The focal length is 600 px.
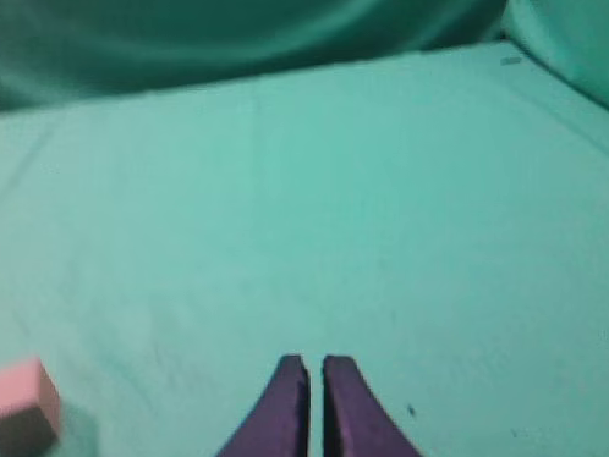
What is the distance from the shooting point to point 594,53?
534 millimetres

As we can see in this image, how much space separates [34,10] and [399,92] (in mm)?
399

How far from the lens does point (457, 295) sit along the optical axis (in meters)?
0.350

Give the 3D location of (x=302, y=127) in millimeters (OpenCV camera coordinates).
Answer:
(-2, -96, 570)

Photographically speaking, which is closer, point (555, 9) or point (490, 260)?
point (490, 260)

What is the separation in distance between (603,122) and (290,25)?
1.179ft

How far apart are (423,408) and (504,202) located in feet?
0.666

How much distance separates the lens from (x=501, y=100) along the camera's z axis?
58.3 cm

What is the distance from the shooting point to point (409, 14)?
705 mm

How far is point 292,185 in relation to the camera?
474 millimetres

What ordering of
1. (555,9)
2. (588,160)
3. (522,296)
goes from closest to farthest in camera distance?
(522,296) → (588,160) → (555,9)

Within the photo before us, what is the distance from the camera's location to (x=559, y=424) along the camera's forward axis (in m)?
0.276

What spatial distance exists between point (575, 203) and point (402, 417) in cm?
22.7

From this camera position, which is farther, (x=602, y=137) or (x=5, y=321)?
(x=602, y=137)

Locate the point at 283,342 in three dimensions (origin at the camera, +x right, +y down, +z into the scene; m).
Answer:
(-0.011, 0.061, 0.322)

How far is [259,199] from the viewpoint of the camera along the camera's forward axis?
458 mm

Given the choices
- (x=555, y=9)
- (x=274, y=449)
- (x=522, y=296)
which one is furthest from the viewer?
(x=555, y=9)

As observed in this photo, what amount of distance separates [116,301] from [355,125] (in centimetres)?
29.1

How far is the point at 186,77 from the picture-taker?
2.335 feet

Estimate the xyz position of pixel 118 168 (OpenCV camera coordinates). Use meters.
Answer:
(-0.164, -0.053, 0.534)

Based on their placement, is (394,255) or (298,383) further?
(394,255)

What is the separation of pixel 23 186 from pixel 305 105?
275 millimetres

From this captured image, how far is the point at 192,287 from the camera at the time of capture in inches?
14.58
